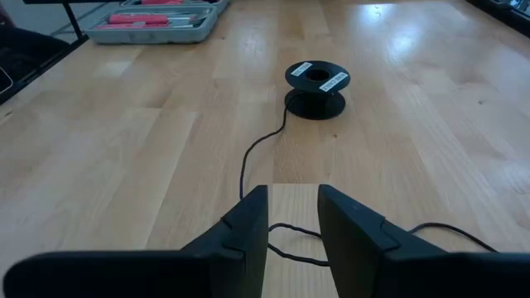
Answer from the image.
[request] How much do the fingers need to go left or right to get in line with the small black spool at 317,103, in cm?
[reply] 4.3 to the right
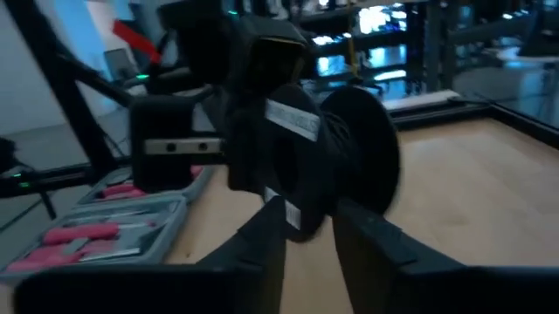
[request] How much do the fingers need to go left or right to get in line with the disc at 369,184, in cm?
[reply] 2.6 to the right
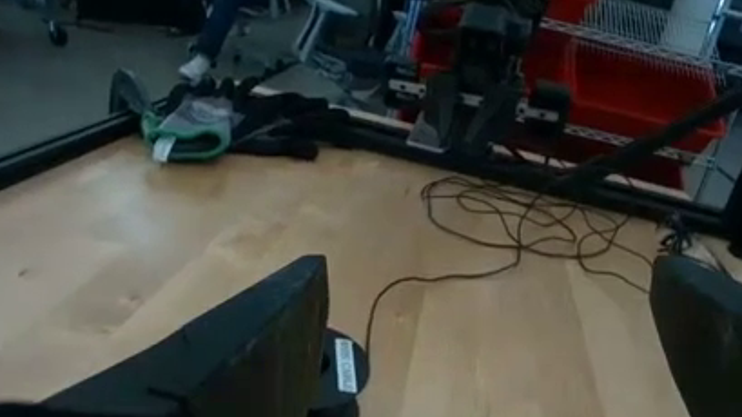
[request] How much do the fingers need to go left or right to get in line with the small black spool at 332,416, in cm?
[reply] 6.5 to the left
